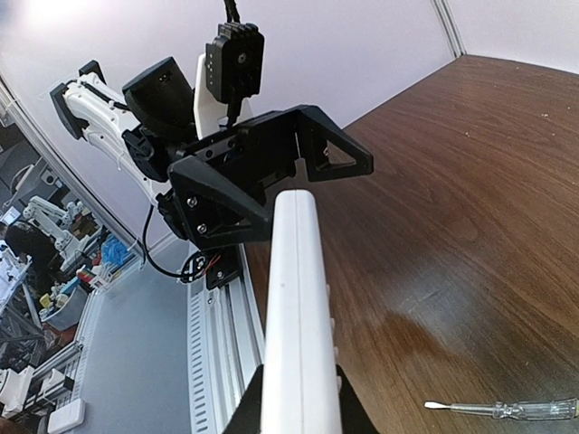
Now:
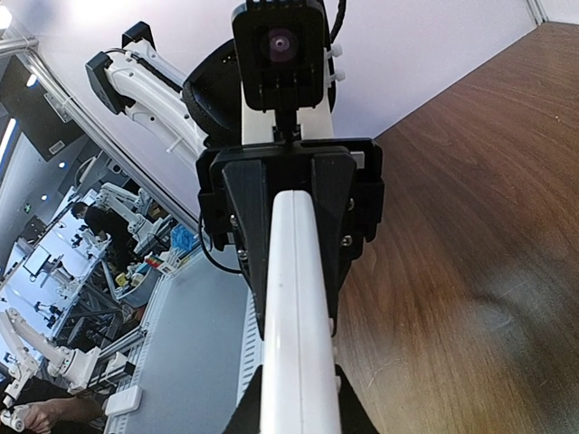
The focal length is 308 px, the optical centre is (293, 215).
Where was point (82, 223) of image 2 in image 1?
[2, 243]
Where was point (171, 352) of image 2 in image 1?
[112, 362]
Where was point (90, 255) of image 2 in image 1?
[10, 277]
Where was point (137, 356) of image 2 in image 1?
[75, 371]
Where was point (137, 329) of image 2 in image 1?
[73, 344]
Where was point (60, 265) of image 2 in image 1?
out of view
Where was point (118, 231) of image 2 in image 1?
[39, 251]
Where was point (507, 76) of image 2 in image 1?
[425, 101]
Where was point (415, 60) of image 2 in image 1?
[342, 85]
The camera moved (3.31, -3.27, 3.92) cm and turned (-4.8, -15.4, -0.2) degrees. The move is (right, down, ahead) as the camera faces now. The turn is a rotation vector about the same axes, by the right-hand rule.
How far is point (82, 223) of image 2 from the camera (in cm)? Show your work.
In image 1: (2, 243)
Lens distortion: too large to triangulate
Depth ≈ 311.8 cm
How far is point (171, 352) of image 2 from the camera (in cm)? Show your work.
In image 1: (112, 362)
Lens distortion: too large to triangulate
Depth ≈ 53.2 cm
